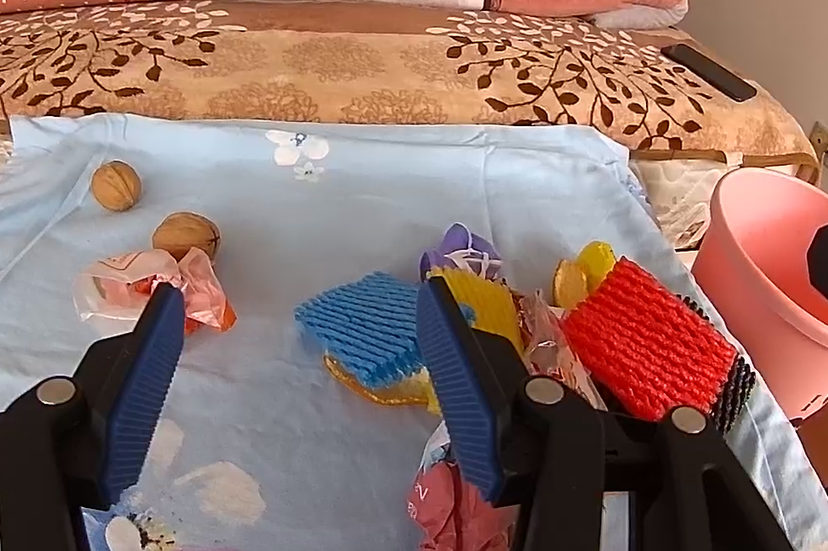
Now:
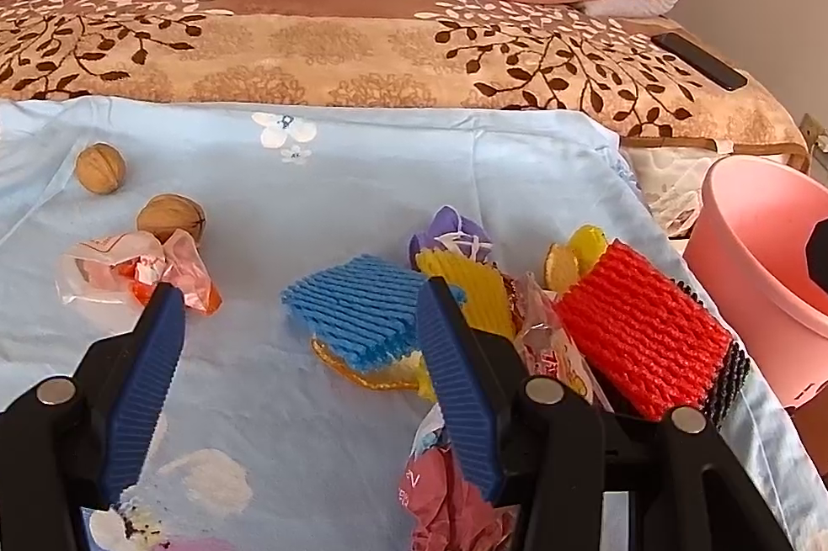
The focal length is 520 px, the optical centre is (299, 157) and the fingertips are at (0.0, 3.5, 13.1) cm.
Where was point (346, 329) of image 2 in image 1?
[358, 346]
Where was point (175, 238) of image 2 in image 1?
[190, 256]
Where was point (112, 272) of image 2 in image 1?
[129, 290]
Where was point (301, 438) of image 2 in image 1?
[313, 452]
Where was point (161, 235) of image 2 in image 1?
[176, 253]
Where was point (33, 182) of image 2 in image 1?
[49, 198]
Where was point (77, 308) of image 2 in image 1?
[93, 324]
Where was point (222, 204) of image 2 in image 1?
[237, 222]
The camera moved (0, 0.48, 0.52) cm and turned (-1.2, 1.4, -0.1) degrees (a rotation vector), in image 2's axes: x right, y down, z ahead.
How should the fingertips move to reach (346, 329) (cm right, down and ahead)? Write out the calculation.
Same point in image 1: (358, 346)
Lens distortion: small
Corrected for the turn = (358, 346) rotated by (1.2, -1.4, 0.1) degrees = (344, 333)
Parallax in y = 333 - 329 = 4 px, too small to triangulate
Depth ≈ 20.8 cm
Right of the camera ≈ 2.0 cm
Down from the camera ≈ 7.2 cm
Offset = (right, down, depth) - fingertips = (2.0, 7.2, 20.8) - (0.0, 3.5, 13.1) = (2.0, 3.7, 7.7) cm
If I closed now, would that point be between the fingertips? no
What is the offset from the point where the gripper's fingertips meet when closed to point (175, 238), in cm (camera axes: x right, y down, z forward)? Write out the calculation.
Same point in image 1: (190, 256)
Lens distortion: small
Corrected for the turn = (190, 256) rotated by (1.2, -1.4, 0.1) degrees = (177, 245)
Parallax in y = 245 - 238 = 7 px, too small to triangulate
Depth ≈ 24.9 cm
Right of the camera ≈ -6.1 cm
Down from the camera ≈ 4.0 cm
Offset = (right, down, depth) - fingertips = (-6.1, 4.0, 24.9) - (0.0, 3.5, 13.1) = (-6.1, 0.5, 11.8) cm
If I closed now, would that point be between the fingertips? no
